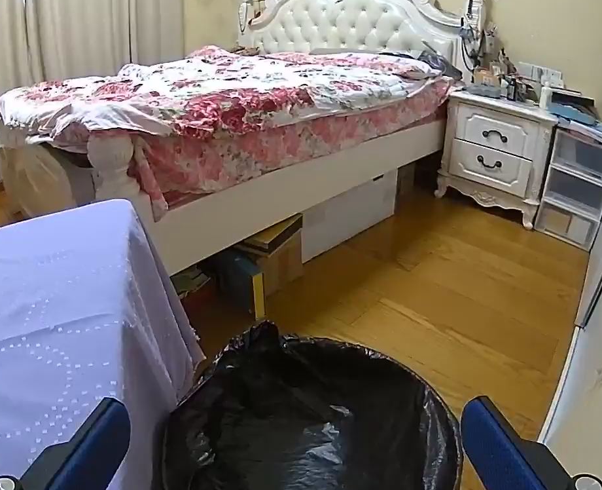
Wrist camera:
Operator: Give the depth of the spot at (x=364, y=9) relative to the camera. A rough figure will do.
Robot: 219 centimetres.
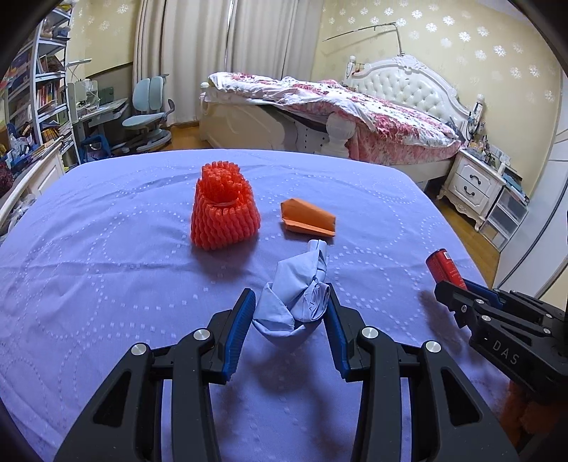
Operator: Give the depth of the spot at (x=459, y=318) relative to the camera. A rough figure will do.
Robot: 12 centimetres.
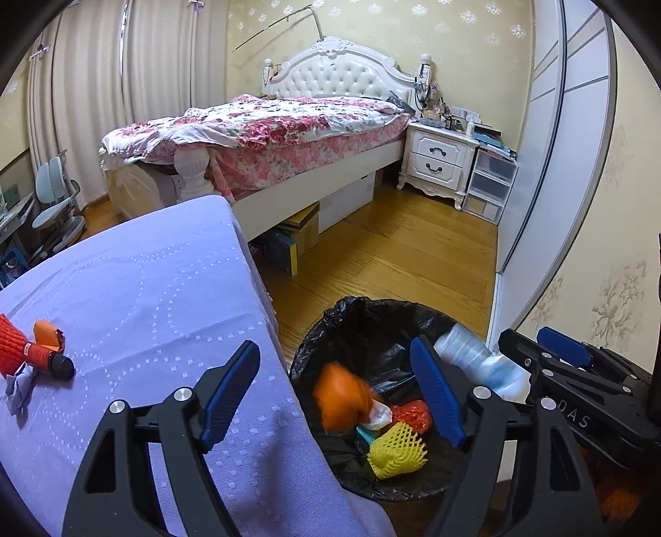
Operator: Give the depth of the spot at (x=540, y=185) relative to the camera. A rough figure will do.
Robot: 79 centimetres.
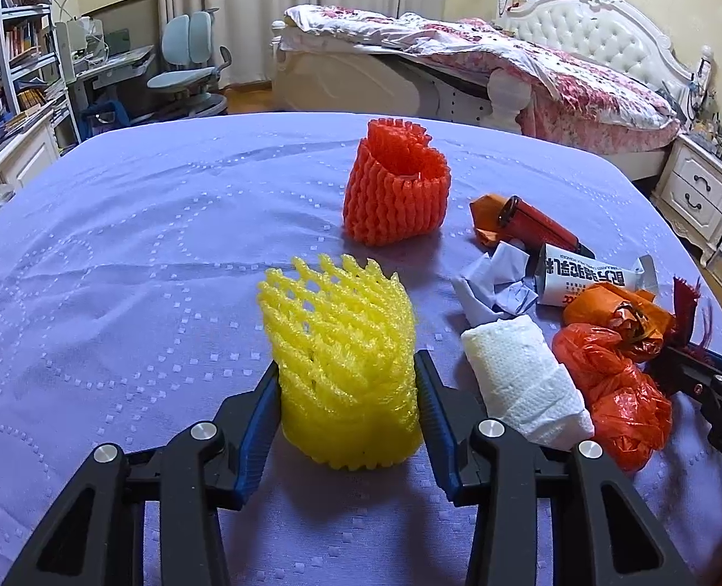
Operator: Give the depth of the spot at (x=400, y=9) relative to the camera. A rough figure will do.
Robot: 227 centimetres.
